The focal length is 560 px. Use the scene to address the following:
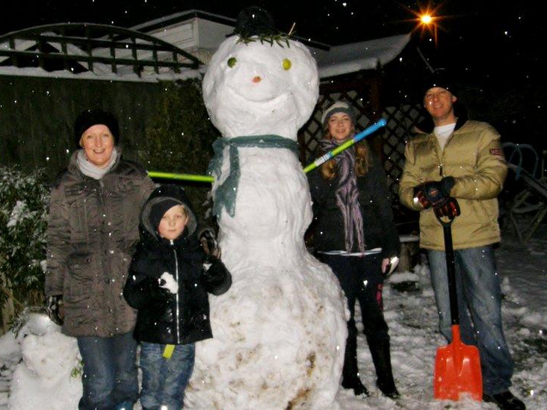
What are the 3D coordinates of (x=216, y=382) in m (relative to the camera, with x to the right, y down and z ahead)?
(-0.29, 0.90, 2.83)

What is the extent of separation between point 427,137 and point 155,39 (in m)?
3.22

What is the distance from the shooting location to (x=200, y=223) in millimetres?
2872

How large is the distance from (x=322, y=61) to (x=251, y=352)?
7.52 metres

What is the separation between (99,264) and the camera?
105 inches

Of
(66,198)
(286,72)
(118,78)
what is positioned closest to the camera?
(66,198)

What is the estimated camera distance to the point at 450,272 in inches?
136

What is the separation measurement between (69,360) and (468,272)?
7.81 ft

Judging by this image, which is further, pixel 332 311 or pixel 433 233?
pixel 433 233

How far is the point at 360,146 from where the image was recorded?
3451 mm

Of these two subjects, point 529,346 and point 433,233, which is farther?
point 529,346

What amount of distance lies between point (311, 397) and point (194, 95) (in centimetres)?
334

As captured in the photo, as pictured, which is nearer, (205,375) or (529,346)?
(205,375)

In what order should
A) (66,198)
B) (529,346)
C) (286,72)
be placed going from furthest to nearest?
1. (529,346)
2. (286,72)
3. (66,198)

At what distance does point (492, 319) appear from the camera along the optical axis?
11.2 feet

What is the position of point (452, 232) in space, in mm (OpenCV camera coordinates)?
(1080, 167, 3462)

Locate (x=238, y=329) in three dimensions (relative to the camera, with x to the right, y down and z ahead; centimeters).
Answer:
(-18, 62, 279)

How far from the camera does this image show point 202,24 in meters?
7.38

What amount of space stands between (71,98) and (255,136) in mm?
2680

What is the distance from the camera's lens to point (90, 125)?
8.89 ft

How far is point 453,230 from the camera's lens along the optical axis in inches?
136

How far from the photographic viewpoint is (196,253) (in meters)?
2.75

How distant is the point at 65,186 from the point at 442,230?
2.24 metres
